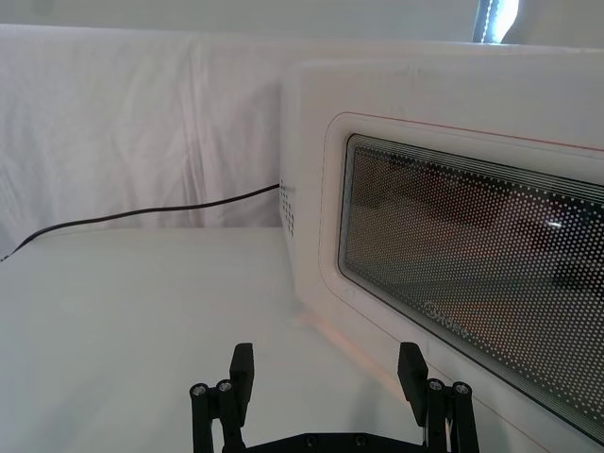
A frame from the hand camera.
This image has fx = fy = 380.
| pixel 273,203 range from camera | 27 inches |
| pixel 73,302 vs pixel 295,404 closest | Pixel 295,404 |
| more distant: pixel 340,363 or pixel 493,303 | Pixel 340,363 |
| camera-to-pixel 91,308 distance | 16 inches |
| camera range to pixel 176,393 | 12 inches |
